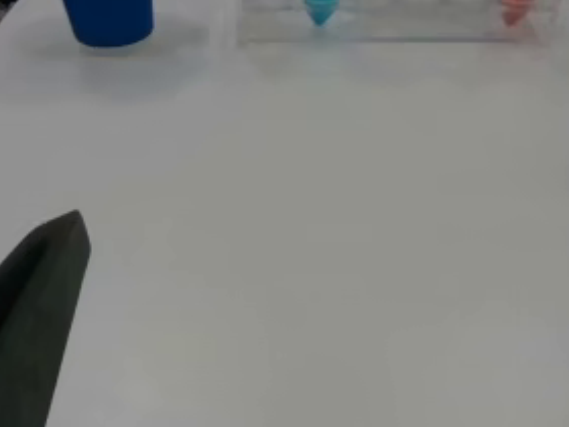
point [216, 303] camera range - 30.0 cm
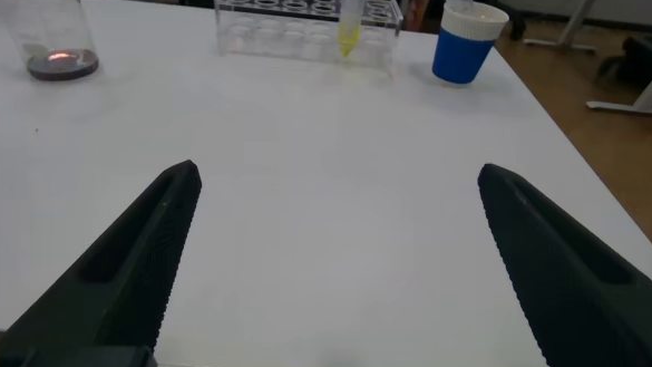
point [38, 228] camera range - 25.6 cm
